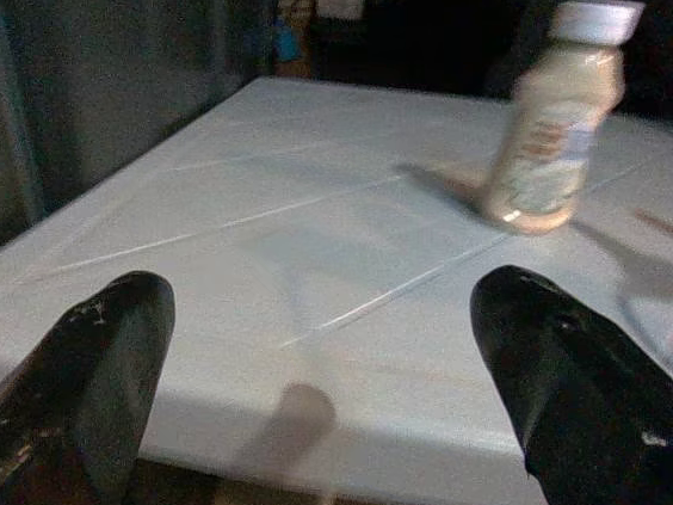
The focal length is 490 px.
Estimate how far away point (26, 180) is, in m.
0.31
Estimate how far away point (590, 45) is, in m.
0.26
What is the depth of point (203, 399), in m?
0.18
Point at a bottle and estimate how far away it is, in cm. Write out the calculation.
Position in the image: (547, 130)
Edges: (514, 92), (598, 127)
Size in the image = √((598 - 514)² + (127 - 92)²) = 91 px
True size ≈ 5.1 cm
Distance = focal length · true size / size in the image = 490 · 5.1 / 91 = 27.5 cm
